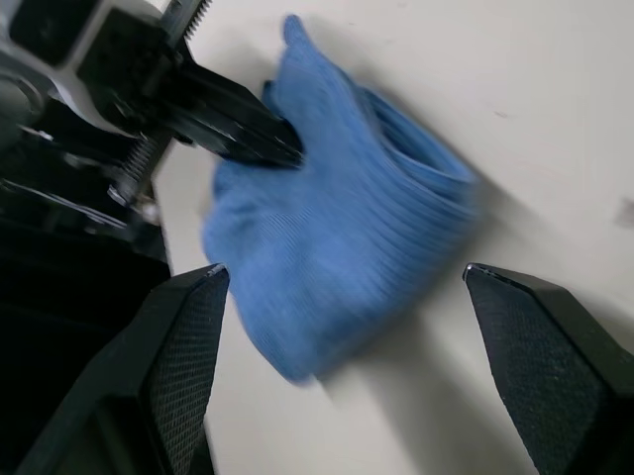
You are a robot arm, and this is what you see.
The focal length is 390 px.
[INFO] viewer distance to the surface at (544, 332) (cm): 6.9
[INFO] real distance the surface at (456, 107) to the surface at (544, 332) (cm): 8.6
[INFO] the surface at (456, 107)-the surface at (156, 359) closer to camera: surface at (156, 359)
